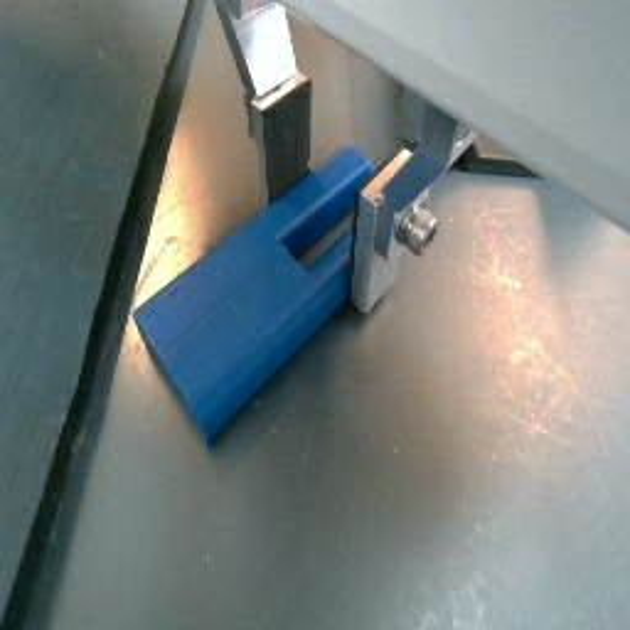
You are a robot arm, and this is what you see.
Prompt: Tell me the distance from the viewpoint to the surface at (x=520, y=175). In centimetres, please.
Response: Roughly 18.2 centimetres.

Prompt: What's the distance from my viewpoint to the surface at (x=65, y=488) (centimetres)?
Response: Looks like 11.0 centimetres.

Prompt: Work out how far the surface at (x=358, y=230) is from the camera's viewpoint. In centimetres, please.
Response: It's 12.8 centimetres away.

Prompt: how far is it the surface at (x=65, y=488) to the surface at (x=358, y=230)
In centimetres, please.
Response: The distance is about 10.6 centimetres.

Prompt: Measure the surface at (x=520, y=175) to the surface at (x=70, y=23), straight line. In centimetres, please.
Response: It comes to 20.0 centimetres.

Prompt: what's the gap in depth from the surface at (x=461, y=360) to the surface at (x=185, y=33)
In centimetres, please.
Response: About 8.0 centimetres further away.

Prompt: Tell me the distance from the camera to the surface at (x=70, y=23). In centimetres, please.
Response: I'd say 14.9 centimetres.

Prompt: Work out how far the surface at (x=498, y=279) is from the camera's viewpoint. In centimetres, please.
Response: Around 15.4 centimetres.

